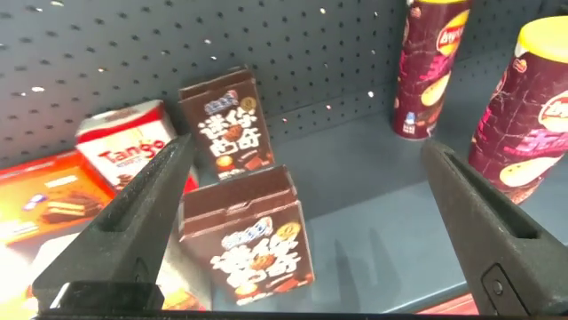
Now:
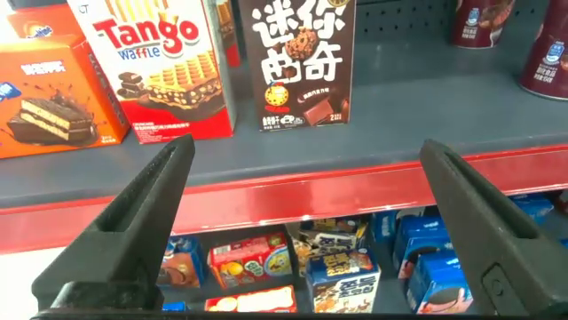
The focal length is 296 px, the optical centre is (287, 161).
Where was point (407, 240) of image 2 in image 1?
hidden
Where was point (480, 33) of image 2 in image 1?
[418, 129]
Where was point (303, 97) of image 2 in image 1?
[270, 283]
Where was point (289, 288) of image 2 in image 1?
out of view
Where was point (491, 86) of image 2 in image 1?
[433, 202]
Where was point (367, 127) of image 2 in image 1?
[331, 284]
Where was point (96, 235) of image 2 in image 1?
on the gripper
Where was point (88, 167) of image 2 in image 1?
out of view
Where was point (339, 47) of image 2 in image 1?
[296, 253]
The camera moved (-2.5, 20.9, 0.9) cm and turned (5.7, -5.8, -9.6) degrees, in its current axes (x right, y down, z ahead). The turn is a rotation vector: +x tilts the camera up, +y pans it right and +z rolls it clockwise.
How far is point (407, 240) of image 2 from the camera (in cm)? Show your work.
Match in image 1: hidden, so can't triangulate
Depth ≈ 53.4 cm
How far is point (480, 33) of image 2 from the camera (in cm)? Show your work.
Match in image 1: (418, 129)
Lens distortion: small
With the camera's turn undone = (418, 129) rotated by (-5.7, 5.8, 9.6) degrees = (456, 184)
Shift in y = 184 − 33 = 151 px
Pixels from centre = 184 − 161 = 23 px
Depth = (focal length × move down − pixels from centre × move ahead) ÷ shift = (296 × 20.9 − 23 × 0.9) ÷ 151 = (6186.4 − 20.7) ÷ 151 = 6165.7 ÷ 151 = 40.8 cm
